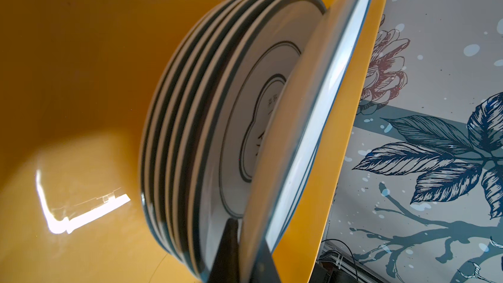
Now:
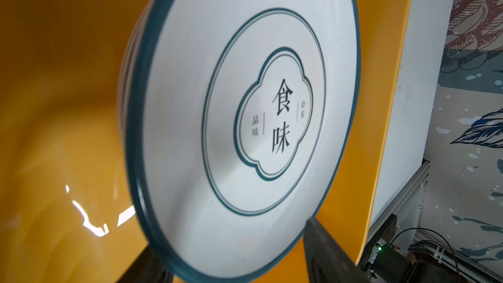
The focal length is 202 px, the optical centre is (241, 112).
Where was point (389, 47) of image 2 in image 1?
[350, 94]
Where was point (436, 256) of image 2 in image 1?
[337, 263]
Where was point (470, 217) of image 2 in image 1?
[360, 227]
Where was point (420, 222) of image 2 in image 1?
[327, 234]
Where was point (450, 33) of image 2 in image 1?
hidden
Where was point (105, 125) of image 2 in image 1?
[102, 139]
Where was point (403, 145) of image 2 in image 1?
hidden
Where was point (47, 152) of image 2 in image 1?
[15, 172]
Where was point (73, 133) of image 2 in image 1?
[59, 146]
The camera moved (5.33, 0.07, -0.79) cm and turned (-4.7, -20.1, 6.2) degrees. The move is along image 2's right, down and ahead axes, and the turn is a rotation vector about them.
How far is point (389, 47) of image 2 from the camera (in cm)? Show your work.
Same point in image 1: (350, 94)
Lens distortion: small
Without the rotation = (350, 94) rotated by (4.7, 20.1, -6.2) degrees = (467, 48)
Shift in x = 467 - 389 = 78 px
Pixels from centre = 467 - 241 = 226 px
Depth = (focal length × move right - pixels from centre × move ahead) / shift = (202 × 5.33 - 226 × (-0.79)) / 78 = (1076.66 - (-178.54)) / 78 = 1255.2 / 78 = 16.1 cm
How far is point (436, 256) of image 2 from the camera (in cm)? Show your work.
Same point in image 1: (337, 263)
Lens distortion: small, but non-square pixels can throw off triangulation
Depth ≈ 63.6 cm
